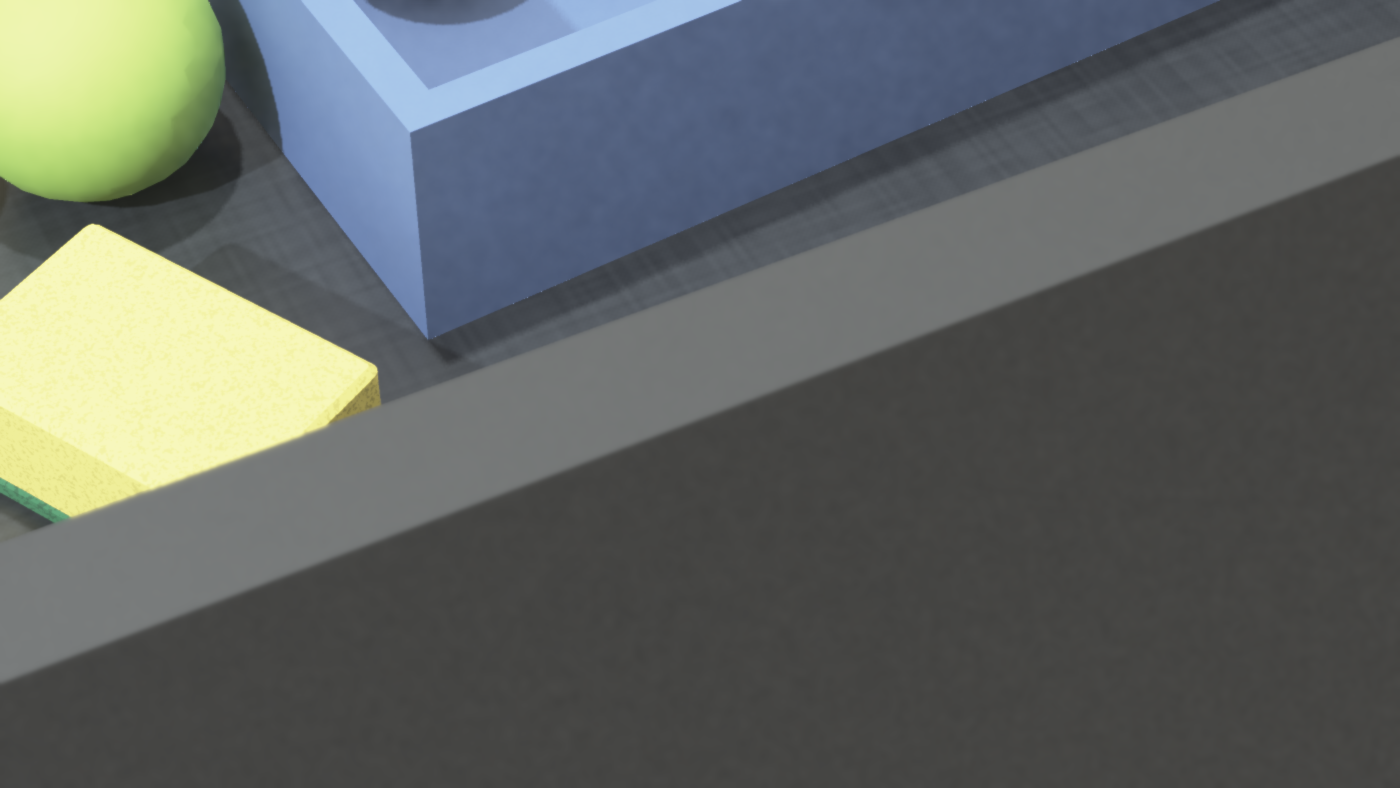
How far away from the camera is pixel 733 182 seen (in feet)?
2.644

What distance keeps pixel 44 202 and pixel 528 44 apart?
0.149 metres

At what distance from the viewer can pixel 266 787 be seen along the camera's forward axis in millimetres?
367

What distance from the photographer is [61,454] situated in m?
0.705

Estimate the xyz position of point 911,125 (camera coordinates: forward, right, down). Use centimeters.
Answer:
(83.4, 6.1, -7.7)

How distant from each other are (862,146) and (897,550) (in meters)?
0.439

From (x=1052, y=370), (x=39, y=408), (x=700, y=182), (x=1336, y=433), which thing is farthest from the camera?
(x=700, y=182)

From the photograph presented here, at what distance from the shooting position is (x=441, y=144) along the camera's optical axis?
2.401ft

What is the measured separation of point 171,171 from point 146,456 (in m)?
0.130

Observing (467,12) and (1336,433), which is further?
(467,12)

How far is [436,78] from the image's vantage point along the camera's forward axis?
84.5 centimetres

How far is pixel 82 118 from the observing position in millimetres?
766

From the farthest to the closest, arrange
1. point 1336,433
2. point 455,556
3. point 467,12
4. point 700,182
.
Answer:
point 467,12, point 700,182, point 1336,433, point 455,556

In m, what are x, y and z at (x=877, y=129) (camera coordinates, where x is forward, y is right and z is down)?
(0.826, 0.051, -0.076)

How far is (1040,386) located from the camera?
0.388 m

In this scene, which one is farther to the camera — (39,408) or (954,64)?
(954,64)

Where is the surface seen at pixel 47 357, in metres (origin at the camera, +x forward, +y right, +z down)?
(0.716, -0.162, -0.009)

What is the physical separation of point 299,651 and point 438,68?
51.4cm

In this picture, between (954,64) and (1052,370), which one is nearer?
(1052,370)

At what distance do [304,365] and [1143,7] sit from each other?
29.1 cm

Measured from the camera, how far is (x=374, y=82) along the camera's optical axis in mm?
735

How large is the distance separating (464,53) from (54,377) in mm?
193

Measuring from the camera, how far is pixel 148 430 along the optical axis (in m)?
0.700
